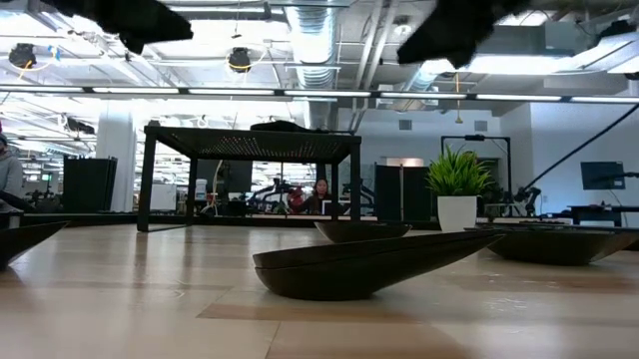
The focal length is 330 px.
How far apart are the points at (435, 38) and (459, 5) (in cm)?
3.5
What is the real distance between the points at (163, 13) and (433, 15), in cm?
30.3
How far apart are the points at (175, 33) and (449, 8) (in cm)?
32.7
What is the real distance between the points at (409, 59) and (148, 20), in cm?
30.1
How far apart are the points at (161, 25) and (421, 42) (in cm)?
29.6
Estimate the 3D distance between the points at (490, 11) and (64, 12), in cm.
47.4
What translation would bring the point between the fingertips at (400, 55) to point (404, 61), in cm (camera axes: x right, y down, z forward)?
0.6, 0.4, 0.6
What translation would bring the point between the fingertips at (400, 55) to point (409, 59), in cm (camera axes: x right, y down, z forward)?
1.2, 0.2, 0.5
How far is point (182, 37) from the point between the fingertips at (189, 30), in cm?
1.6
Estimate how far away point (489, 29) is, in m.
0.355
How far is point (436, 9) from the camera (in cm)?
33.3
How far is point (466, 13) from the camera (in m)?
0.317
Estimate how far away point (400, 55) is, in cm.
37.2
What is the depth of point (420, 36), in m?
0.343
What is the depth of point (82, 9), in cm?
36.7
